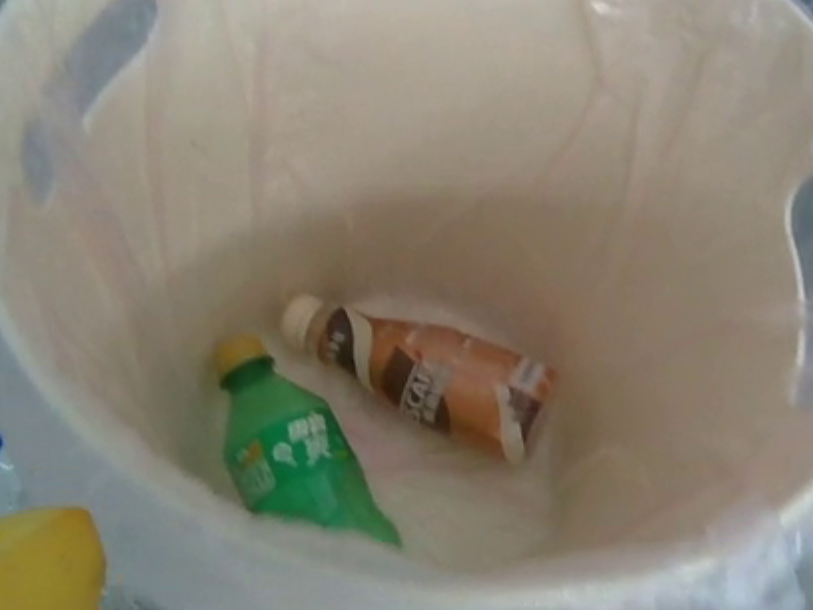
Operator: When the wrist drifts left in the image from above the brown bottle @ (430,375), is it going away from or toward the green bottle @ (298,465)?
Robot: toward
Operator: If you cut the photo vertically between the green bottle @ (298,465) and the brown bottle @ (430,375), would the brown bottle @ (430,375) be on the left-hand piece?
Robot: no
